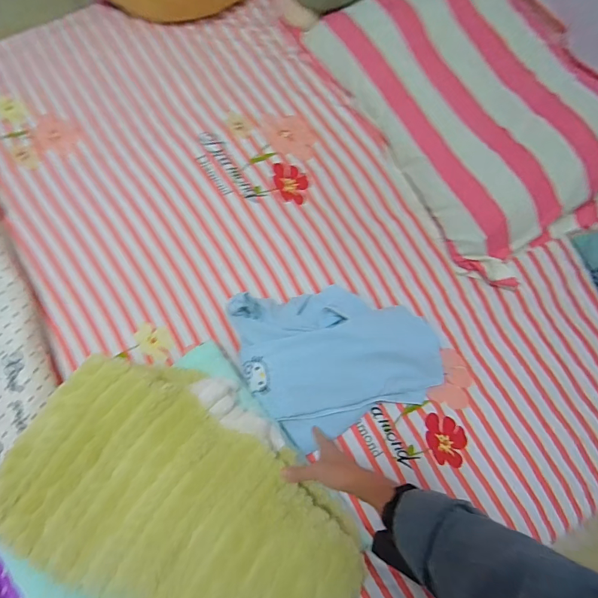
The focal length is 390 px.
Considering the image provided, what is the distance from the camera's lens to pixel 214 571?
1.488 ft

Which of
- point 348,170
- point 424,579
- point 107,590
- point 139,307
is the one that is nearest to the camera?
point 424,579

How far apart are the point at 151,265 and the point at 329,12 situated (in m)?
0.694

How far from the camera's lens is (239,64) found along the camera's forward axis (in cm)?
93.9

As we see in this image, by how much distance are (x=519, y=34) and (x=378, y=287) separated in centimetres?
59.5

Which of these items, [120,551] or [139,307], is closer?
[120,551]

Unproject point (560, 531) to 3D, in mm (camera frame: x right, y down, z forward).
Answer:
(477, 430, 695)

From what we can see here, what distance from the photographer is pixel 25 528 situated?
476 mm

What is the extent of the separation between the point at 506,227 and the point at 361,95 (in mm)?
419

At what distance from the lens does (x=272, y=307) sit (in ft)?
2.476

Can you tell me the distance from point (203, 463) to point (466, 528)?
0.328m

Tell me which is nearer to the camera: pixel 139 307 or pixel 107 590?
pixel 107 590

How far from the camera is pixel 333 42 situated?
92.1 centimetres

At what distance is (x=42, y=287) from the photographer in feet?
2.439

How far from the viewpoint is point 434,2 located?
892 mm

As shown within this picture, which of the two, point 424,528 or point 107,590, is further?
point 107,590

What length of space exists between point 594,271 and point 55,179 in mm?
1113

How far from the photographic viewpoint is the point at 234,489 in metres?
0.492

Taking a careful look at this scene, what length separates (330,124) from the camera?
918 millimetres

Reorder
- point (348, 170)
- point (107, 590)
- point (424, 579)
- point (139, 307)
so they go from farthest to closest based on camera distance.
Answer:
point (348, 170) > point (139, 307) > point (107, 590) > point (424, 579)

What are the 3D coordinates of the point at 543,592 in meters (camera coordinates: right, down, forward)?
(0.176, 0.213, 0.267)

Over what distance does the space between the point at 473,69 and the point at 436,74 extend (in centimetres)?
7.3

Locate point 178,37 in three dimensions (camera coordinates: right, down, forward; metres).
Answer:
(-0.285, -0.595, 0.960)
